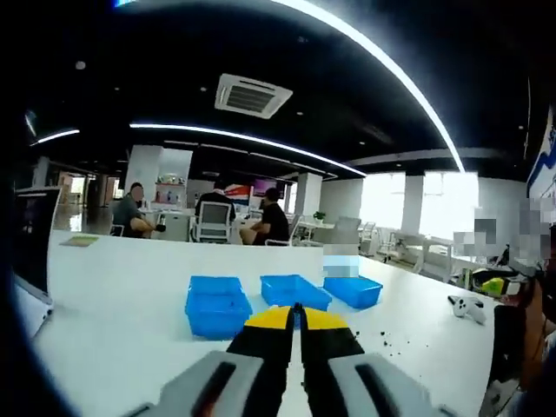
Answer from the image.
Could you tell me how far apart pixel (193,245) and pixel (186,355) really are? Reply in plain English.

Pixel (186,355) lies at a distance from pixel (193,245) of about 769 millimetres.

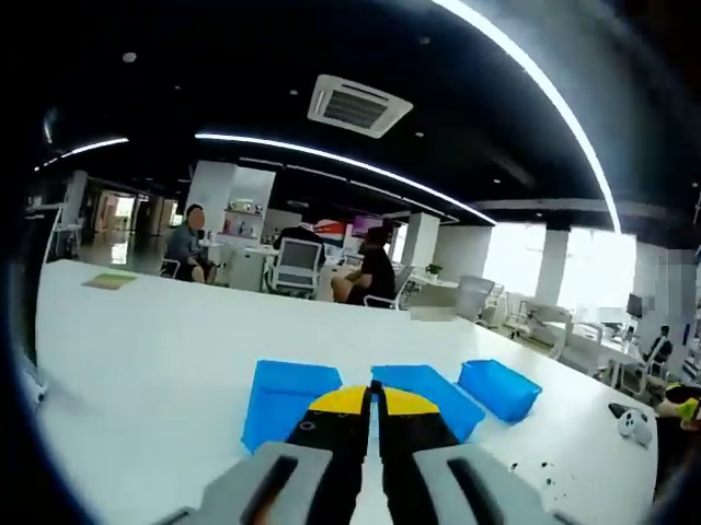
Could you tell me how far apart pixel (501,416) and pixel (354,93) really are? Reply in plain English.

Pixel (354,93) lies at a distance from pixel (501,416) of about 2427 millimetres.

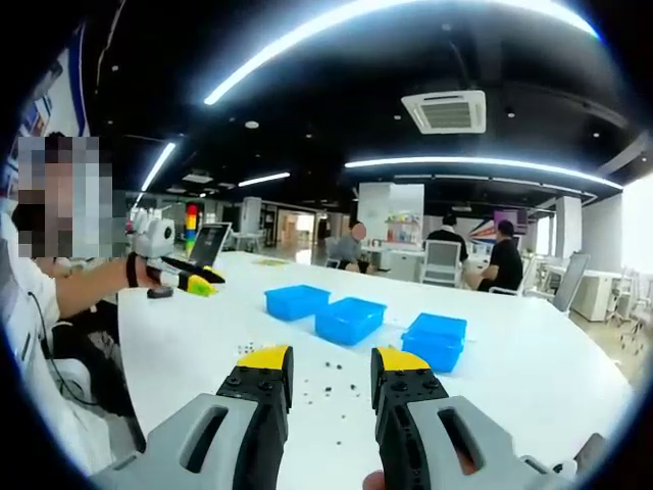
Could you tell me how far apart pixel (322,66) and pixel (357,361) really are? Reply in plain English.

Pixel (357,361) lies at a distance from pixel (322,66) of about 2502 millimetres.

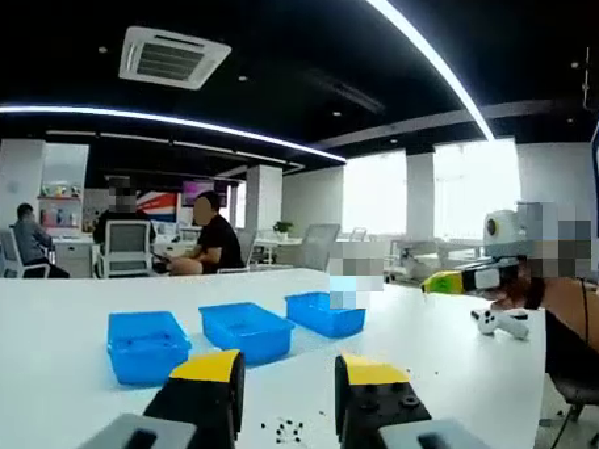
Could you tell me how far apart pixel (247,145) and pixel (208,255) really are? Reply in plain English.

Pixel (208,255) lies at a distance from pixel (247,145) of about 3438 millimetres.

